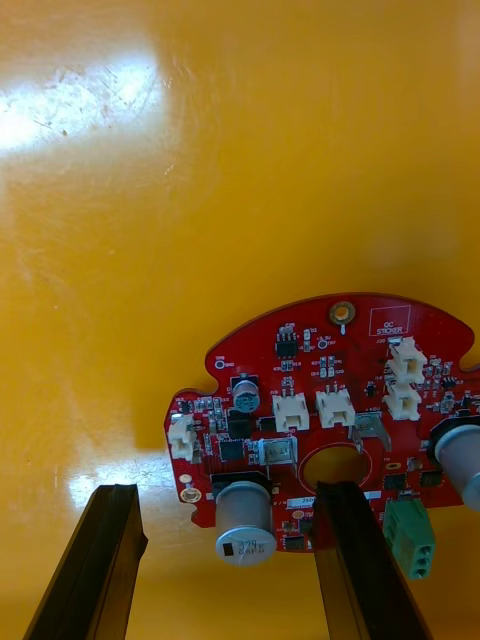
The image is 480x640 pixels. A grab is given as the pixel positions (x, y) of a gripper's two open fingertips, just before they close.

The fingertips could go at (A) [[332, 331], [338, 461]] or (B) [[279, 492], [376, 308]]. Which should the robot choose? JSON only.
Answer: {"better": "A", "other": "blocked"}

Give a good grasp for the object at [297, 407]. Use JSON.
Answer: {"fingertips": [[289, 315], [336, 477]]}

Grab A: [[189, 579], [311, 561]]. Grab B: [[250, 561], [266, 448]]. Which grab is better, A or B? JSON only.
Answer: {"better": "B", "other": "misses"}

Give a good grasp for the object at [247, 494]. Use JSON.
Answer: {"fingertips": [[177, 515], [310, 501]]}

